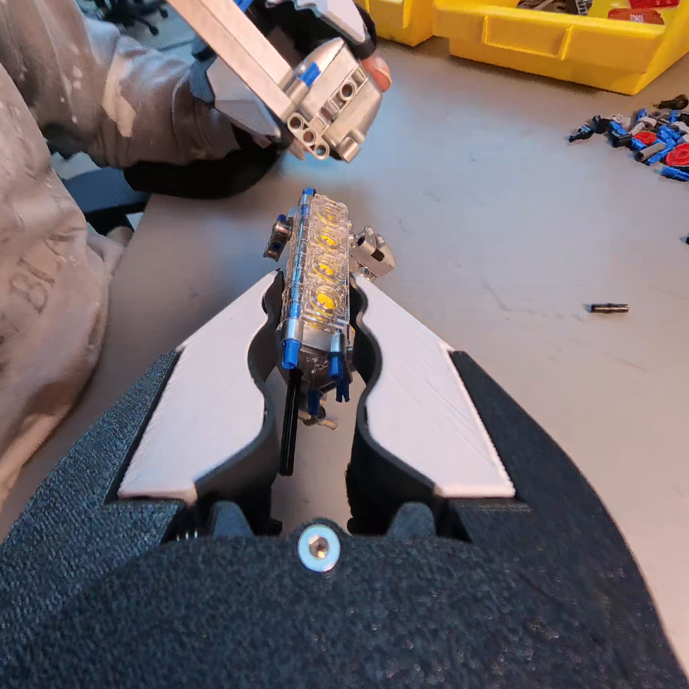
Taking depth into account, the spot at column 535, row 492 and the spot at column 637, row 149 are 30.8 centimeters apart.
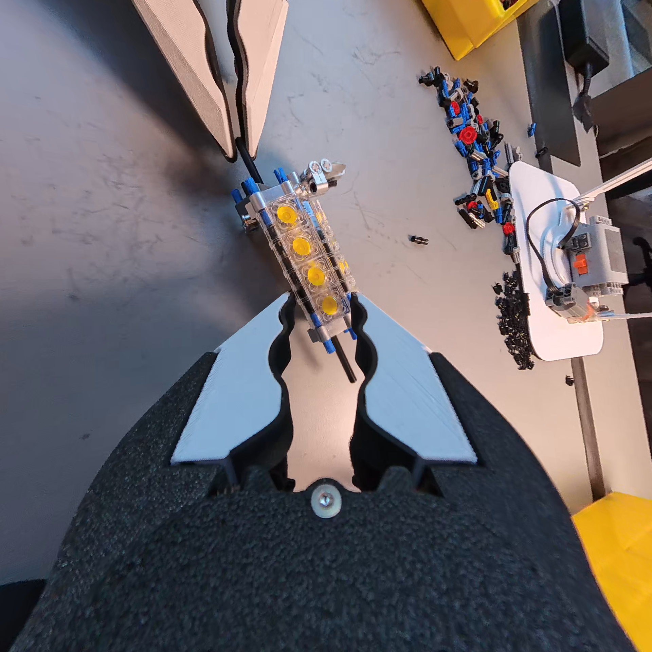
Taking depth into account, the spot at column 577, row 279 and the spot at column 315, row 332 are 33.8 centimeters apart.
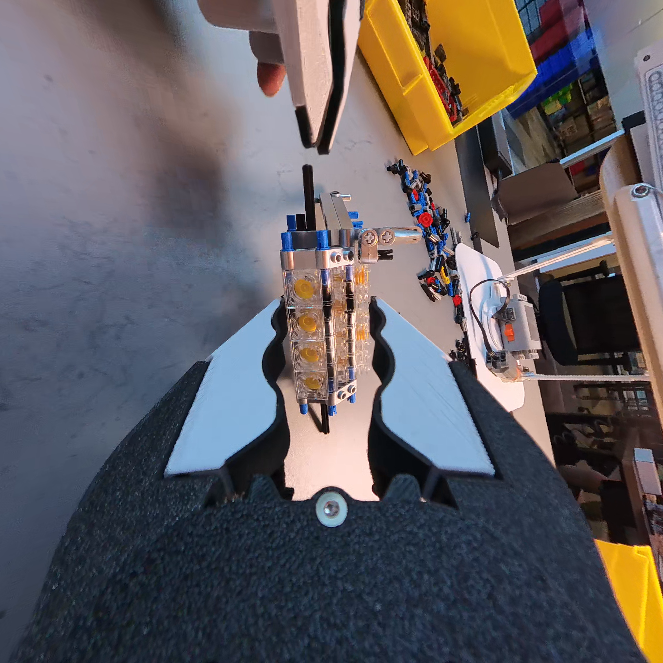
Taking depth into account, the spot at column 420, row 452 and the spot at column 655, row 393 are 33.0 centimeters apart.
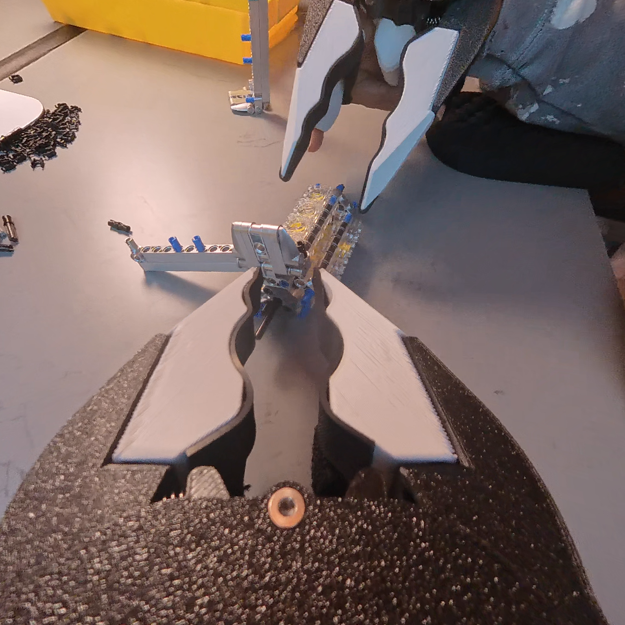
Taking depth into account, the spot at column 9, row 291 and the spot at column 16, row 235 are 4.7 centimeters apart.
